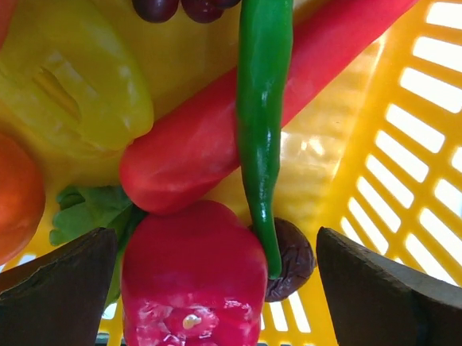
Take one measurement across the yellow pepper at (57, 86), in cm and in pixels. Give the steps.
Real span ≈ 5.5 cm
Edge pixels: (18, 118), (118, 37)
Apparent span = √((118 − 18)² + (118 − 37)²) = 129 px
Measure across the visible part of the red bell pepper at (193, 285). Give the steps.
Real span ≈ 6.5 cm
Edge pixels: (121, 275), (264, 296)
Apparent span = √((264 − 121)² + (296 − 275)²) = 145 px
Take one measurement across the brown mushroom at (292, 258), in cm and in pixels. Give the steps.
Real span ≈ 3.9 cm
Edge pixels: (288, 296), (297, 228)
Apparent span = √((297 − 288)² + (296 − 228)²) = 69 px
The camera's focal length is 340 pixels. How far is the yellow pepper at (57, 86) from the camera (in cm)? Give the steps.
Distance = focal length × real span ÷ apparent span = 340 × 5.5 ÷ 129 = 14.5 cm
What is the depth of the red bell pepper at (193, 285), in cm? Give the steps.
Distance = focal length × real span ÷ apparent span = 340 × 6.5 ÷ 145 = 15.2 cm
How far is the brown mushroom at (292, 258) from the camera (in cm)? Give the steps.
Distance = focal length × real span ÷ apparent span = 340 × 3.9 ÷ 69 = 19.2 cm
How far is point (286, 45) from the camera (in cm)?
12.5
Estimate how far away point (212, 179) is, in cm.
16.6
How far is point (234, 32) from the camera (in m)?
0.16
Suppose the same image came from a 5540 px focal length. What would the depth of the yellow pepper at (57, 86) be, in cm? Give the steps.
Distance = focal length × real span ÷ apparent span = 5540 × 5.5 ÷ 129 = 236.2 cm
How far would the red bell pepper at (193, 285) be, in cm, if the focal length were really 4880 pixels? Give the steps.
Distance = focal length × real span ÷ apparent span = 4880 × 6.5 ÷ 145 = 218.8 cm
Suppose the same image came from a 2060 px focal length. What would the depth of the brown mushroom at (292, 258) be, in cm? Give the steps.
Distance = focal length × real span ÷ apparent span = 2060 × 3.9 ÷ 69 = 116.4 cm
